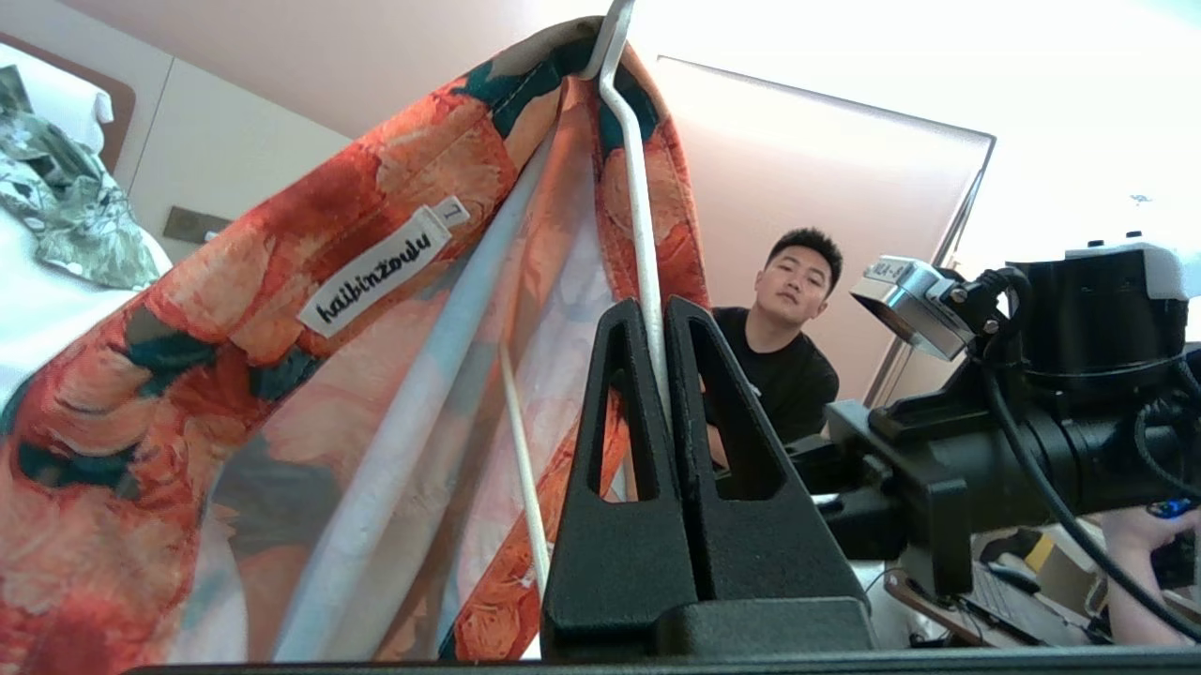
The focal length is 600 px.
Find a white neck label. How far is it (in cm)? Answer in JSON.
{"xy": [380, 267], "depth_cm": 17.1}
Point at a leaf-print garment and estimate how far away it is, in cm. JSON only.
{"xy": [65, 217], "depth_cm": 77.0}
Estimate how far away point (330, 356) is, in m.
0.177
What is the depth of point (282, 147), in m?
1.806
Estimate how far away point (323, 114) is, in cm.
186.6
